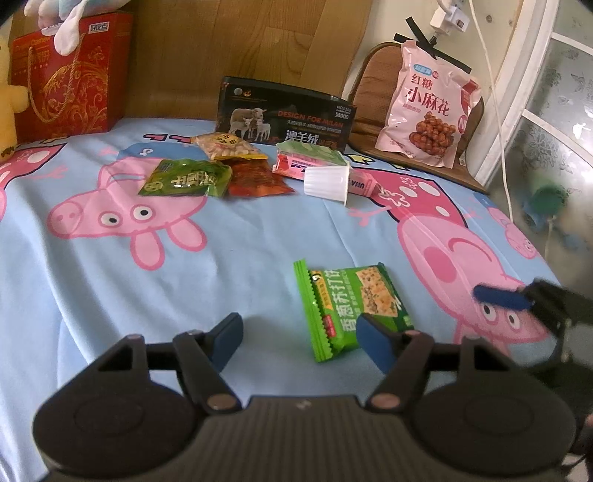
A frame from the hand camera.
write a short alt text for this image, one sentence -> A black robot gripper reaches toward a green snack packet, with more packets, a box and bags behind it.
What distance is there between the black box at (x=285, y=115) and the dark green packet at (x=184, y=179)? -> 18.8cm.
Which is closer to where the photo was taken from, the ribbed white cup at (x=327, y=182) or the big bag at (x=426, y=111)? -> The ribbed white cup.
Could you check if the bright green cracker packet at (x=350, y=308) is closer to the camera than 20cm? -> Yes.
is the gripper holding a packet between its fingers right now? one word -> No
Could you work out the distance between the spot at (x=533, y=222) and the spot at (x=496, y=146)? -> 22.4cm.
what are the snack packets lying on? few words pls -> a light blue cloth with pink cartoon pigs
